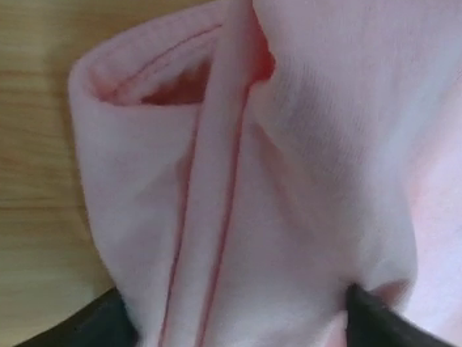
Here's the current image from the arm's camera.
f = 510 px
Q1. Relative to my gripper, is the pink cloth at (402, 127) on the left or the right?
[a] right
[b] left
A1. a

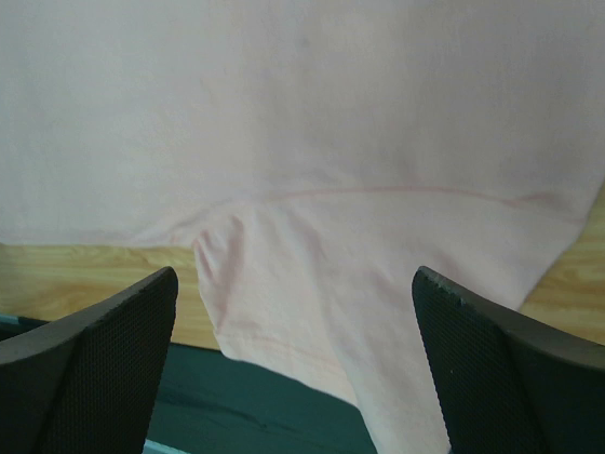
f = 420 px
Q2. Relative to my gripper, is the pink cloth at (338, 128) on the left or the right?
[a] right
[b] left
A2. a

